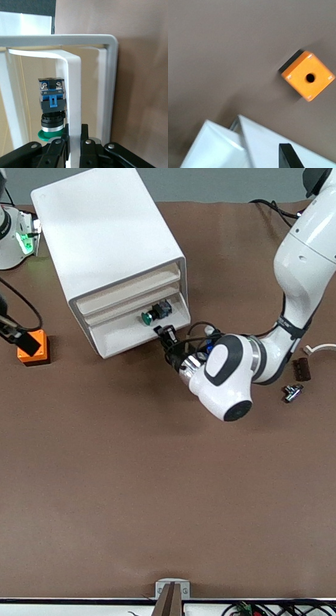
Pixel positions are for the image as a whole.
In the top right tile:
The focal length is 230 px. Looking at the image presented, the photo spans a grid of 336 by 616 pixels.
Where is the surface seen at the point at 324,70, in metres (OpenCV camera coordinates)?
(0.146, -0.029, 0.494)

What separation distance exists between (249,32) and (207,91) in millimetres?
166

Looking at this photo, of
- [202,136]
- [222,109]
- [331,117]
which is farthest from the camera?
[331,117]

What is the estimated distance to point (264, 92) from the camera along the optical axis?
55.7 cm

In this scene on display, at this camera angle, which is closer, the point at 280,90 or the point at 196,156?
the point at 196,156

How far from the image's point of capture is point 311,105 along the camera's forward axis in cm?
58.4

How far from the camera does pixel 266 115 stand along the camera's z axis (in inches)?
22.67

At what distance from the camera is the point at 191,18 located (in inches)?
18.94

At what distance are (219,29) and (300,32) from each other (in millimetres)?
179

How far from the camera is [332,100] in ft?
1.931

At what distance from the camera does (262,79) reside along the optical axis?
1.793ft

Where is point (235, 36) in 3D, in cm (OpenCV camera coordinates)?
(-3.8, -10.4, 50.8)

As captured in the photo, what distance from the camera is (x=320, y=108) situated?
590 mm

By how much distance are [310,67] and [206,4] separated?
0.829 ft

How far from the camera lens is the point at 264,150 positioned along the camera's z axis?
446mm

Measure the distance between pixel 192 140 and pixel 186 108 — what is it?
3.34 inches
